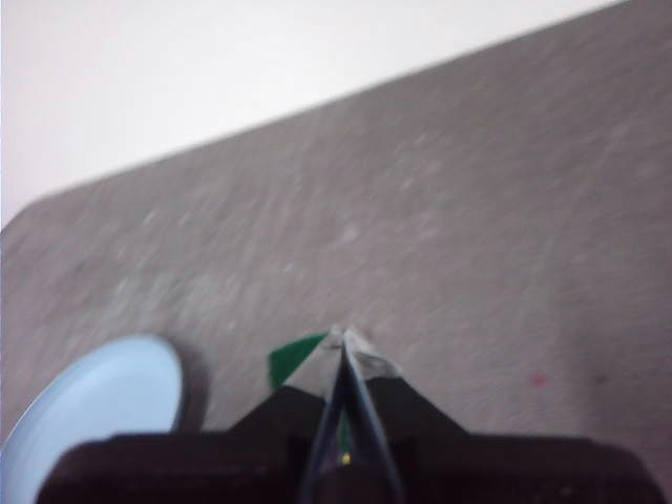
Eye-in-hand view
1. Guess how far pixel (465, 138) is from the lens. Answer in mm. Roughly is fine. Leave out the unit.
537
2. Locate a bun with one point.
No bun in this image.
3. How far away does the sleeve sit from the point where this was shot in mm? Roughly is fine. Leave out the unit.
No sleeve in view.
